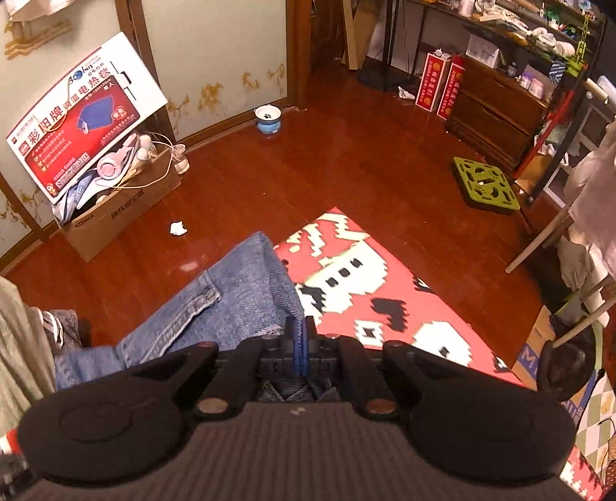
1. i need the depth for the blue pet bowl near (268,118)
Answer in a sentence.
The depth is 1.269 metres.
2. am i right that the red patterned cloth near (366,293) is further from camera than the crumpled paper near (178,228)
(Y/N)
N.
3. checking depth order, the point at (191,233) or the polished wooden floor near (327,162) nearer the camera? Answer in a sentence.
I'd say the point at (191,233).
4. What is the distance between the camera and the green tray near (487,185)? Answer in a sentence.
It's roughly 1.061 metres from the lens.
